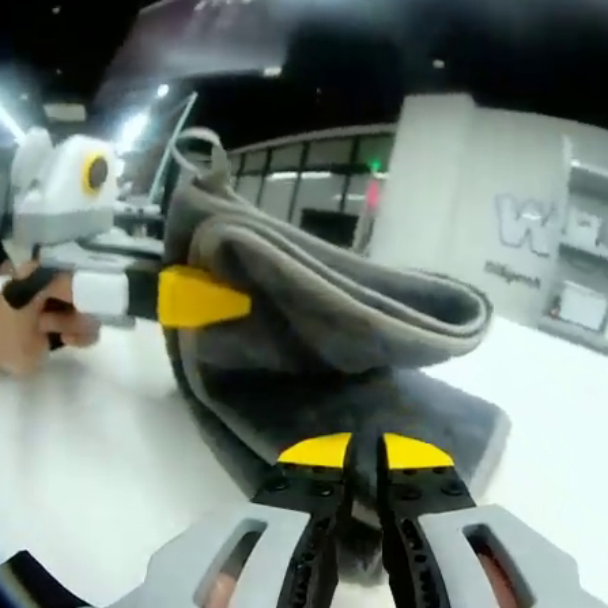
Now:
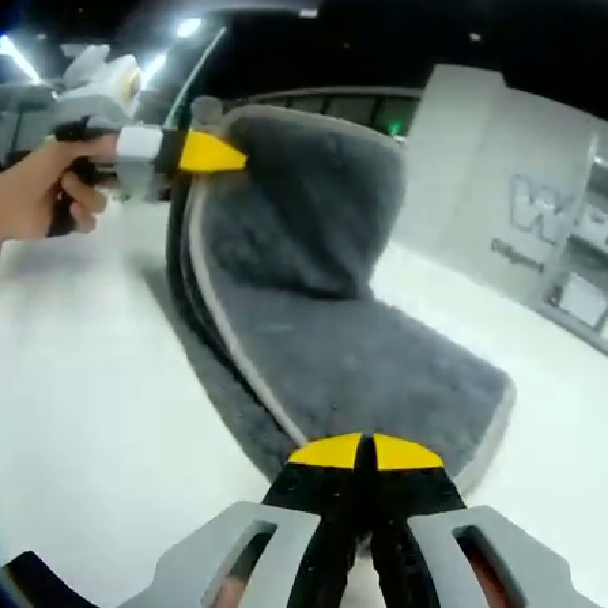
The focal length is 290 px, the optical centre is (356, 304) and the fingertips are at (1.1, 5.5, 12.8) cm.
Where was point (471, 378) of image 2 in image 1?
[464, 419]
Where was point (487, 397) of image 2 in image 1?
[480, 434]
